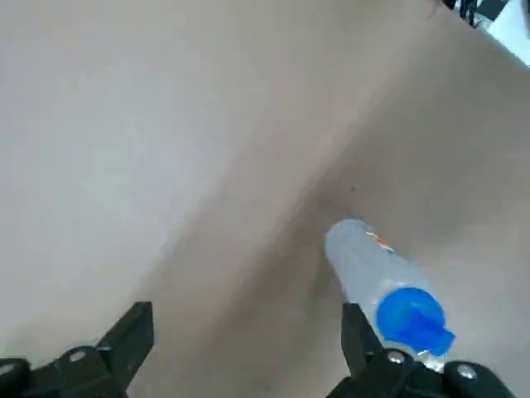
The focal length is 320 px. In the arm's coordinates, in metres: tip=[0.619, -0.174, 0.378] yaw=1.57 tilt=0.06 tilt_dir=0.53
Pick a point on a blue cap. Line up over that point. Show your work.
Blue cap: at (409, 317)
Spot straight below the gripper: (258, 194)
Gap right in the image ≈ 0.137 m
Gap up in the image ≈ -0.073 m
Image right, in the arm's axes = (cos(yaw), sin(yaw)) = (cos(1.57), sin(1.57)) = (0.001, 1.000)
Image up, in the arm's axes = (-sin(yaw), cos(yaw)) = (-1.000, 0.001)
Move = gap right × image right + gap up × image up = 0.137 × (0.001, 1.000) + (-0.073) × (-1.000, 0.001) = (0.073, 0.137) m
Goal = tip + move = (0.619, -0.174) + (0.073, 0.137) = (0.692, -0.037) m
Distance to move = √(0.073² + 0.137²) = 0.155 m
Lined up already (within 0.02 m)? 0.155 ≥ 0.02, so no
